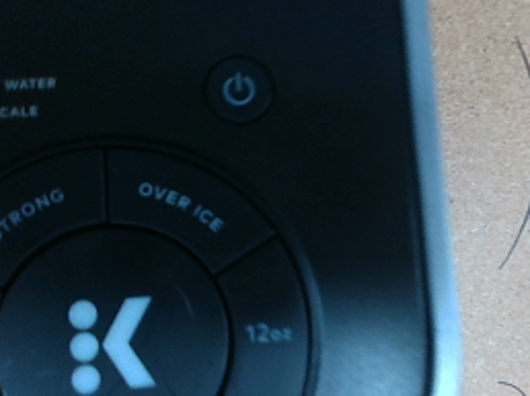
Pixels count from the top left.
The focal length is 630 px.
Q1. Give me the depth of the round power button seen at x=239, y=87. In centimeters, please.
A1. 11.2 cm.

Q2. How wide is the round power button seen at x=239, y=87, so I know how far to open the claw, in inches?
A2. 0.4 in.

